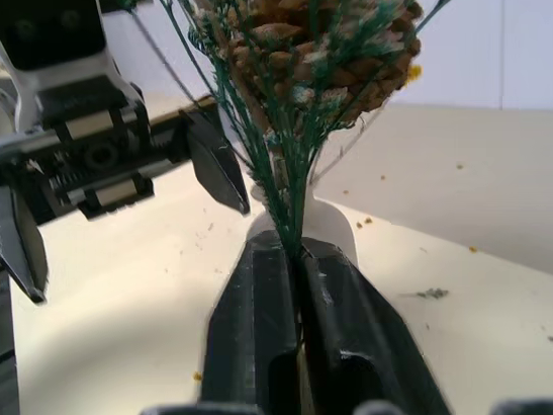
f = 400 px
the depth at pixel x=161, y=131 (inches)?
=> approx. 7.7 inches
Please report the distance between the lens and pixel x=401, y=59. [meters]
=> approx. 0.094 meters
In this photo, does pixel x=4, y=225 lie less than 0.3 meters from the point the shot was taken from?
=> yep
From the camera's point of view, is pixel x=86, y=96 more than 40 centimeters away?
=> nope
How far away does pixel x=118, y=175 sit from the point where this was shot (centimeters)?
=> approx. 18.8 centimeters
